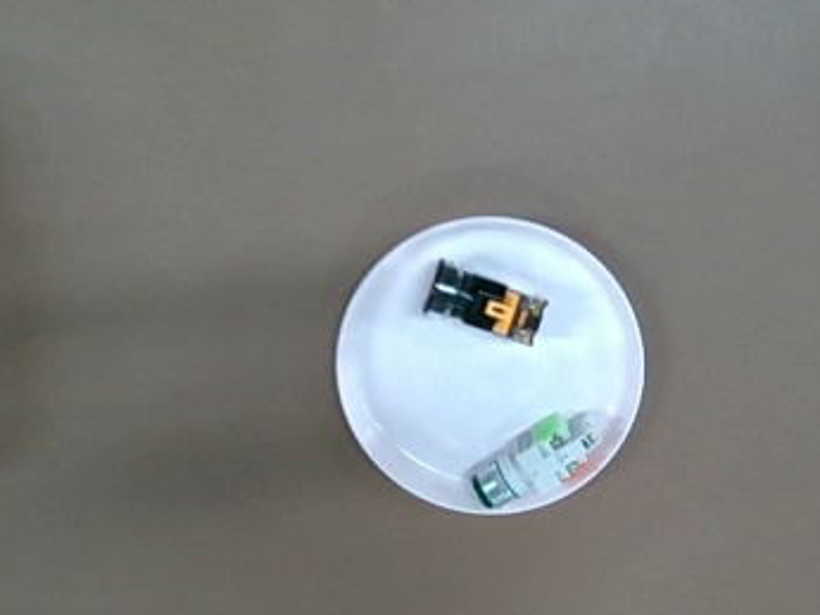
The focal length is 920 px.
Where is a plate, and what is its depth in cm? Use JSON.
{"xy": [433, 392], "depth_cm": 57.5}
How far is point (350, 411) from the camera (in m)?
0.564
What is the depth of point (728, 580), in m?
0.606
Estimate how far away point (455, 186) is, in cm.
55.0
